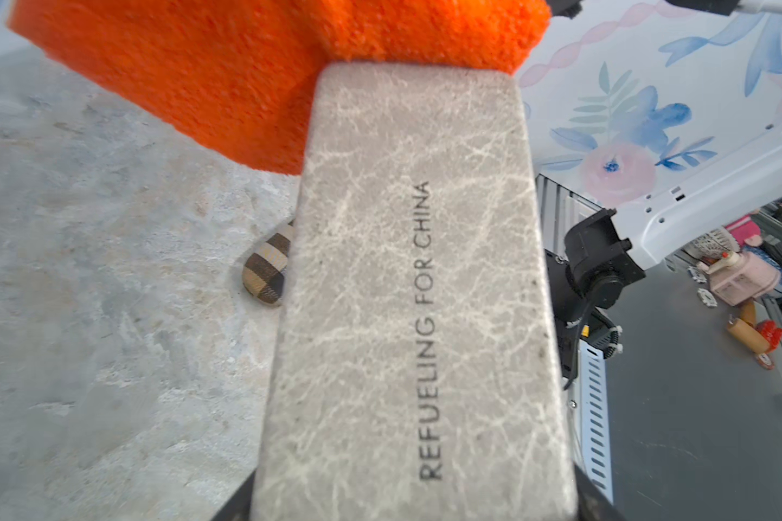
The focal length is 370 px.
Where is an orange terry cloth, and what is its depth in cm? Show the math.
Position in the image: (203, 21)
Edges: (45, 50), (529, 50)
Size in the image = 529 - 45 = 484 px
True size ≈ 15.1 cm
Distance from the camera = focal length × true size / size in the image = 370 × 15.1 / 484 = 11.5 cm
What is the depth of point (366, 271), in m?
0.089
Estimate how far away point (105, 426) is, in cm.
28.3
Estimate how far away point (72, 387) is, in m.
0.289
